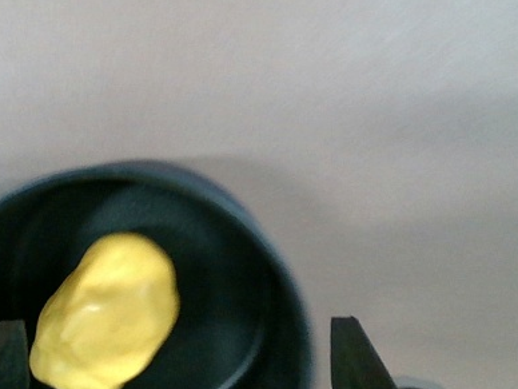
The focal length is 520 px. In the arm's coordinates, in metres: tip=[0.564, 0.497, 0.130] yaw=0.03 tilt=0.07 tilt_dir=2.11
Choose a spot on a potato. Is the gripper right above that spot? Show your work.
Potato: at (107, 316)
Going straight down, the gripper lands at: (198, 234)
Error right in the image ~ -0.039 m
Error up in the image ~ -0.025 m
Image right, in the arm's axes = (cos(yaw), sin(yaw)) = (cos(0.03), sin(0.03)) = (1.000, 0.030)
Image up, in the arm's axes = (-sin(yaw), cos(yaw)) = (-0.030, 1.000)
Move = error right * image right + error up * image up = -0.039 * (1.000, 0.030) + (-0.025) * (-0.030, 1.000) = (-0.038, -0.026) m
New position = tip + move = (0.564, 0.497) + (-0.038, -0.026) = (0.526, 0.471) m
Distance to move = sqrt((-0.038)**2 + (-0.026)**2) = 0.046 m
Lined up (within 0.02 m)? 0.046 >= 0.02, so no
